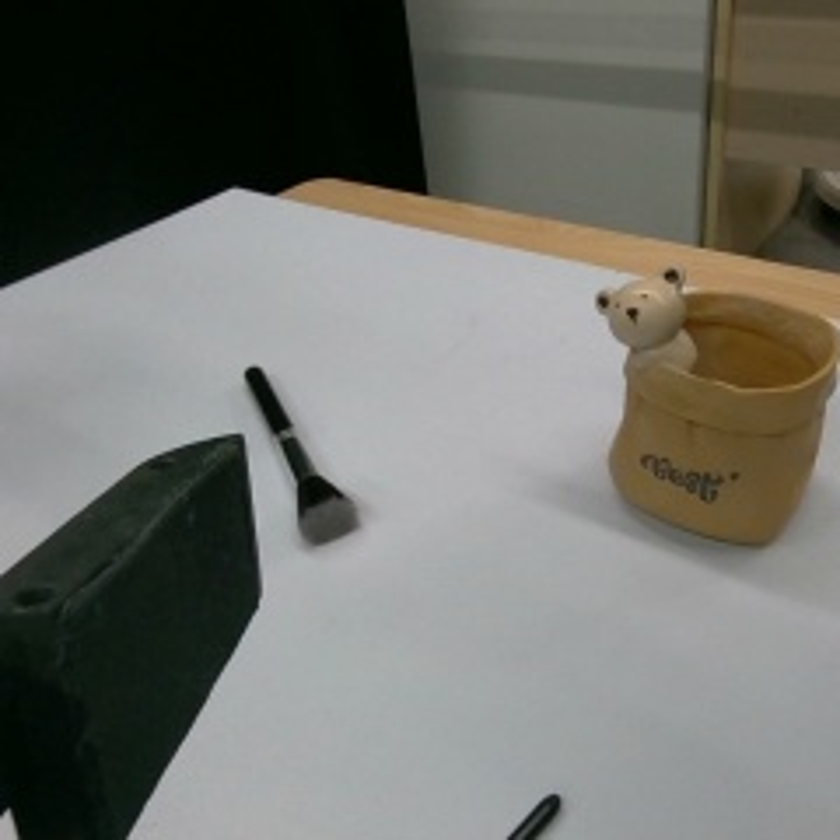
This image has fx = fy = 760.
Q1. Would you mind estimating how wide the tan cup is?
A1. 7.1 cm

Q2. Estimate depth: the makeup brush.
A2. 31.7 cm

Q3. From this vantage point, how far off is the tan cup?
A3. 26.6 cm

